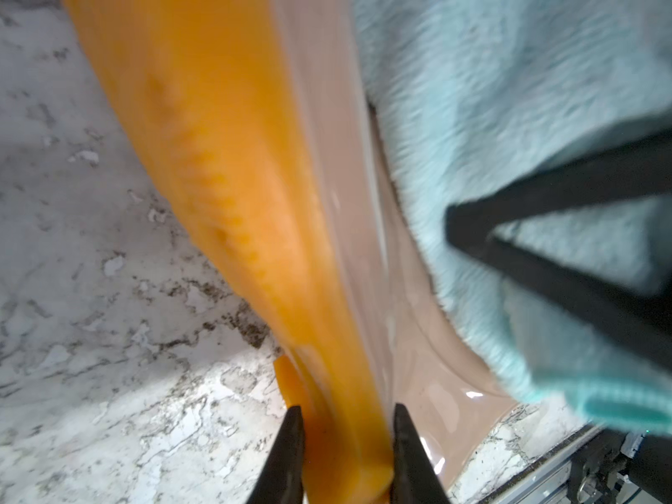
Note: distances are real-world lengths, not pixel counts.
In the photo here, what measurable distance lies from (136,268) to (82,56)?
0.061 metres

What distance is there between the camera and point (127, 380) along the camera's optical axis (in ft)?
0.342

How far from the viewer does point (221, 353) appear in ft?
0.383

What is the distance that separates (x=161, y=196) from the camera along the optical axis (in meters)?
0.098

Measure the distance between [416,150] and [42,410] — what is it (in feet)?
0.486

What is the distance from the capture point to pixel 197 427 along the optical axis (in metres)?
0.118

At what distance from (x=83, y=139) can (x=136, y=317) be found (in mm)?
57

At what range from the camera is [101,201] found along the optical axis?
9.2 cm

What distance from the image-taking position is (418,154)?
88 millimetres

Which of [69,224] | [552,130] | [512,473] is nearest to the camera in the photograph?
[552,130]

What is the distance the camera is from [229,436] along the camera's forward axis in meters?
0.125

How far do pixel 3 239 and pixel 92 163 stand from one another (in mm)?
32

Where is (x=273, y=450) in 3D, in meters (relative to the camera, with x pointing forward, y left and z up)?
(0.075, 0.017, -0.049)

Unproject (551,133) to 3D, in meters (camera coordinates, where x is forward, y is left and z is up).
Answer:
(0.067, -0.051, 0.026)

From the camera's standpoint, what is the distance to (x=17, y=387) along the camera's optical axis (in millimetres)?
92

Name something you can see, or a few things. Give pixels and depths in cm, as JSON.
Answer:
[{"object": "pale aqua cloth", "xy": [521, 108], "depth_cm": 6.9}]

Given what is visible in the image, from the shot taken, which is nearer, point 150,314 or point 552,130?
point 552,130
